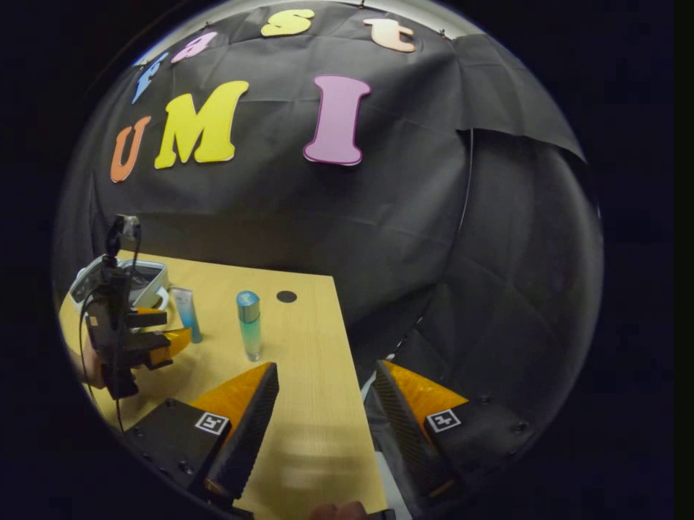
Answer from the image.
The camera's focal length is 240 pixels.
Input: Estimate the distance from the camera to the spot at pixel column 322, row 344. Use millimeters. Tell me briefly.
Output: Roughly 484 mm.
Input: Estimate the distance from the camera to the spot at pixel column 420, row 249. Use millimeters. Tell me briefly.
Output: Roughly 830 mm.
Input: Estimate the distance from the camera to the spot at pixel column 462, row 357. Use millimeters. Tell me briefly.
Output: Roughly 712 mm.
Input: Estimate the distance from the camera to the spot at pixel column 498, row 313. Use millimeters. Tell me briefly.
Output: Roughly 618 mm.
